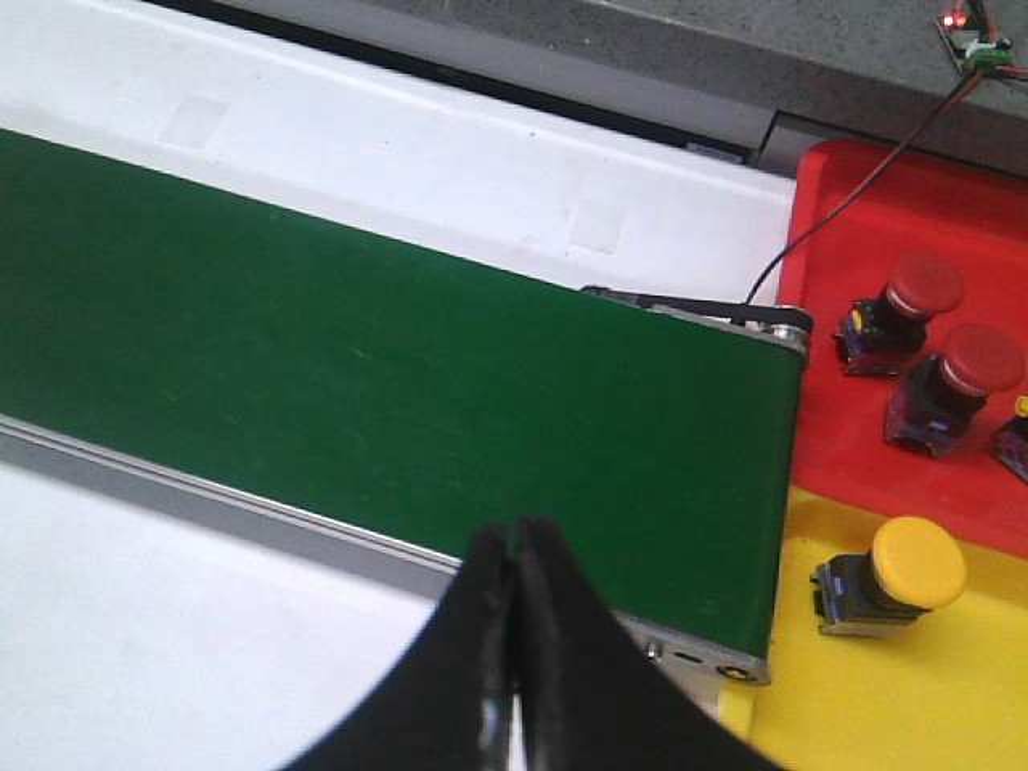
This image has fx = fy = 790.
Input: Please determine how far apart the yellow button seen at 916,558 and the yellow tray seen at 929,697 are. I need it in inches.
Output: Roughly 3.6 in
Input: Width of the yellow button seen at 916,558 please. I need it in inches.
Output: Roughly 1.4 in
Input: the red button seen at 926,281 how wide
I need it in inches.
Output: Roughly 1.4 in
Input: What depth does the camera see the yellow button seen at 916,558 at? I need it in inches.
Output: Roughly 12.7 in
